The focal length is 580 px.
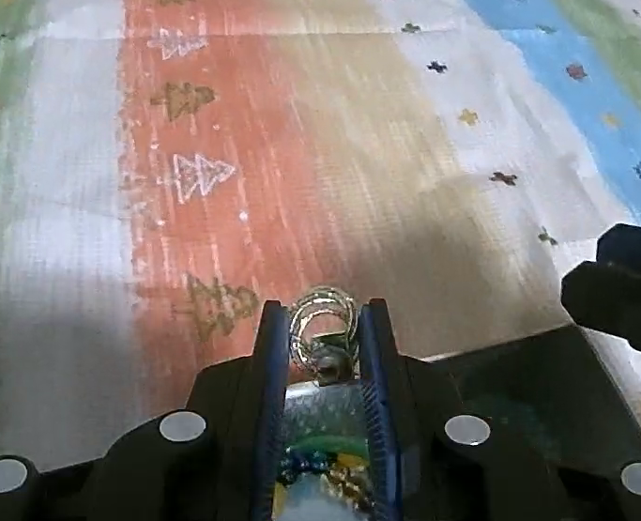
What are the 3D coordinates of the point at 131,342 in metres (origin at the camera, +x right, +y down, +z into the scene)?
(-0.085, 0.038, 0.250)

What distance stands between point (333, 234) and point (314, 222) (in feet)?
0.040

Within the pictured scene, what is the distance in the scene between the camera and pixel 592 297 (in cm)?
13.5

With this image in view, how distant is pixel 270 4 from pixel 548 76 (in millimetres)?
240

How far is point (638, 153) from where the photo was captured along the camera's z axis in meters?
0.400

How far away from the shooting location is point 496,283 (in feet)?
0.989

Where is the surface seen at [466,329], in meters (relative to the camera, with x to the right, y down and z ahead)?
(0.073, 0.036, 0.283)

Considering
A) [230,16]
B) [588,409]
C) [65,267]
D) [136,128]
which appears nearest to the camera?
[588,409]

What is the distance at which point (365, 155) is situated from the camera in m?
0.348

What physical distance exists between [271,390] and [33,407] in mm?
175

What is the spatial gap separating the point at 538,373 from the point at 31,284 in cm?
23.1

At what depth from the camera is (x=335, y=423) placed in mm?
219

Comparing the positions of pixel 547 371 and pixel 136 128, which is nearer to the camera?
pixel 547 371

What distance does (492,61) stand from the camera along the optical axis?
0.432 metres

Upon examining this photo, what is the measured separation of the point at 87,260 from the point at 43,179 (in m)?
0.064

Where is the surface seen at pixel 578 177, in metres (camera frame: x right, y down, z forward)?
(0.175, -0.052, 0.361)

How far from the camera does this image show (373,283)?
0.959 ft

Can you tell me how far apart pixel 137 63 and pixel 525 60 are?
313 mm

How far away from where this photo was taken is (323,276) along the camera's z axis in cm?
29.0

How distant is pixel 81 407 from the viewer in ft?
0.739

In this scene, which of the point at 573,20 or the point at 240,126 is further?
the point at 573,20

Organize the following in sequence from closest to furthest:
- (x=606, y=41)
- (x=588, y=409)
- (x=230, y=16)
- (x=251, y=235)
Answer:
(x=588, y=409), (x=251, y=235), (x=230, y=16), (x=606, y=41)
